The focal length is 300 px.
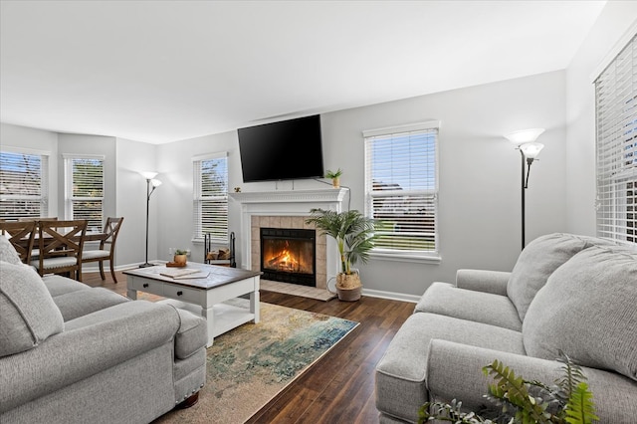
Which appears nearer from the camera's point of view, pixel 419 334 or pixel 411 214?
pixel 419 334

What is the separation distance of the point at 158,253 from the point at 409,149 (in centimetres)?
525

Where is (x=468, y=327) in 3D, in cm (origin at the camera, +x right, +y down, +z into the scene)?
(78, 61, 159)

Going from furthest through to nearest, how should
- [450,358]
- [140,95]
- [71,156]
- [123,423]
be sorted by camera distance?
[71,156], [140,95], [123,423], [450,358]

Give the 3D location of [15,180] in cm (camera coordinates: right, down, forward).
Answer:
(-492, -51, 493)

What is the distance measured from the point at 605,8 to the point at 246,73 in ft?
9.42

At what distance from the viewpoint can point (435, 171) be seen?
3576mm

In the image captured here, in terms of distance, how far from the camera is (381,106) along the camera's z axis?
3863 millimetres

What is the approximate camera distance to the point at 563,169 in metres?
2.98

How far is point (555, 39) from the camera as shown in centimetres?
247

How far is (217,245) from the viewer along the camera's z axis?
5398 mm

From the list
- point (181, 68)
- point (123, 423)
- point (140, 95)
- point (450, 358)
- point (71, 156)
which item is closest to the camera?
point (450, 358)

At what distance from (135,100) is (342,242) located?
3.15 metres

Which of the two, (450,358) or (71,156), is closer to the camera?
(450,358)

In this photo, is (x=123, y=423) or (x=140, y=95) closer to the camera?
(x=123, y=423)

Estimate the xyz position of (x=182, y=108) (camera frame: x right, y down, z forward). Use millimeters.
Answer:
(-1844, -1398, 4125)

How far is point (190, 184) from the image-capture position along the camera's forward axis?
18.8 feet

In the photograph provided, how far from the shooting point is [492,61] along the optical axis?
2.82 meters

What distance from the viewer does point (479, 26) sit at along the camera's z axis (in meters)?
2.31

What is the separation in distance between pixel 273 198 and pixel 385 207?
1.69 metres

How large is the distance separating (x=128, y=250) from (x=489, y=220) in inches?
237

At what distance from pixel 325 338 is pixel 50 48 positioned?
3424mm

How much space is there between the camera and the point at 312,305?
3531 millimetres
